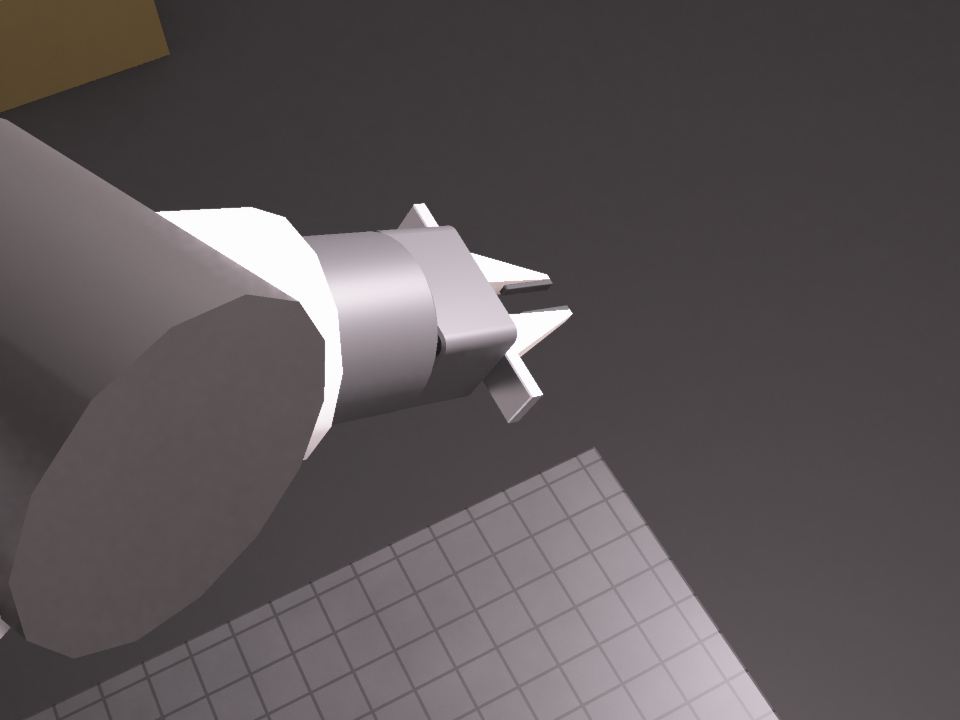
Question: Point (17,463) or point (843,51): which one is farther away from the camera?
Answer: Point (843,51).

Question: So how far away from us is point (1,127) in this picture, in cm? A rough figure will do. Don't use digits.
Answer: Thirty-two centimetres.

Question: Which of these two is further from the camera: point (843,599), point (123,571)?
Answer: Point (843,599).

